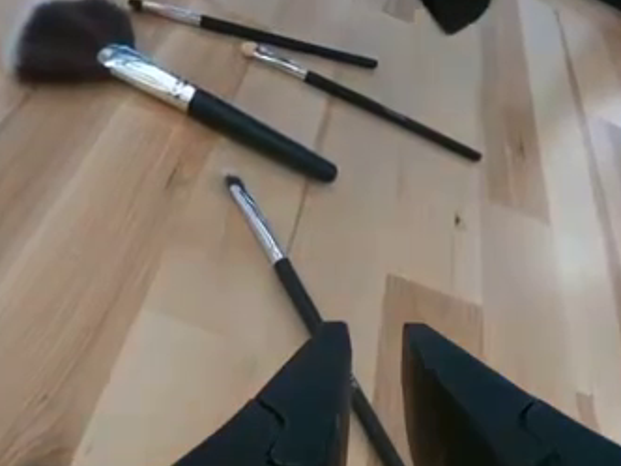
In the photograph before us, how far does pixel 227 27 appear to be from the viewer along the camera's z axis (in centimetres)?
32.8

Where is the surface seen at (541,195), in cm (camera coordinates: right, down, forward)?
(12.9, -2.1, 33.6)

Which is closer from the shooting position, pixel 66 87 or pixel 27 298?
pixel 27 298

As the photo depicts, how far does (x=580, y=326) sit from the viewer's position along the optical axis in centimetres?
27.9

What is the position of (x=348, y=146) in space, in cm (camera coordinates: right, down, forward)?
(1.9, -4.3, 30.4)

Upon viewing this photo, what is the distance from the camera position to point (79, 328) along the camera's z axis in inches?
7.71

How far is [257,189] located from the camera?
0.863ft

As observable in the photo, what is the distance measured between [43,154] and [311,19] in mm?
196

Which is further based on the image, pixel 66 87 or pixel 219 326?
pixel 66 87

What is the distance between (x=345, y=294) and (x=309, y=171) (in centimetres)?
6.4

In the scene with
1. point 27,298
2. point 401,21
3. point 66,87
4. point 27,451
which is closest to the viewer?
point 27,451

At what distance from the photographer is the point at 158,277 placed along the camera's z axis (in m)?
0.218

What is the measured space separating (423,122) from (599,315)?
138 mm

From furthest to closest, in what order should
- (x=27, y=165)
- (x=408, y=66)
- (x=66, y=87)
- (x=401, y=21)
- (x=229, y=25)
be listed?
(x=401, y=21) → (x=408, y=66) → (x=229, y=25) → (x=66, y=87) → (x=27, y=165)

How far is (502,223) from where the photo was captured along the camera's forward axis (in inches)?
12.11

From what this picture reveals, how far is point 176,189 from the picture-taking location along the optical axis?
0.247 meters

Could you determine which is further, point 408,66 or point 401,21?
point 401,21

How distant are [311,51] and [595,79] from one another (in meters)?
0.251

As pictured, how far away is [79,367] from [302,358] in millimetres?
124

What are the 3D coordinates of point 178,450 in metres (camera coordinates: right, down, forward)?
(-0.040, 0.066, 0.182)

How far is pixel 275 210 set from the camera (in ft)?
0.848

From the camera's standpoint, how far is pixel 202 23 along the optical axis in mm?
324
